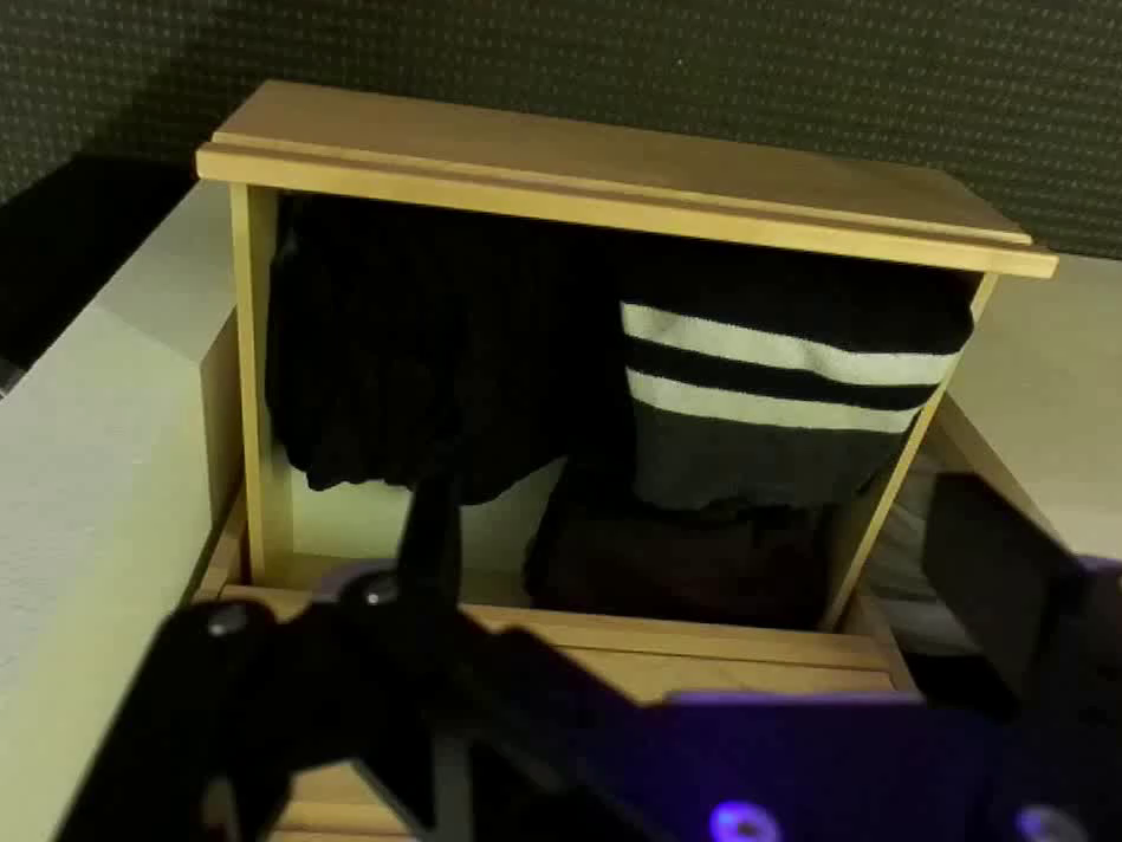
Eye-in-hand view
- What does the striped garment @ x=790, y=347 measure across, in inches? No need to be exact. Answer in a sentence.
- The striped garment @ x=790, y=347 is approximately 10 in in width.
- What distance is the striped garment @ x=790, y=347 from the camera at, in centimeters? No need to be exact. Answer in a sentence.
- The camera sees the striped garment @ x=790, y=347 at a depth of 66 cm.
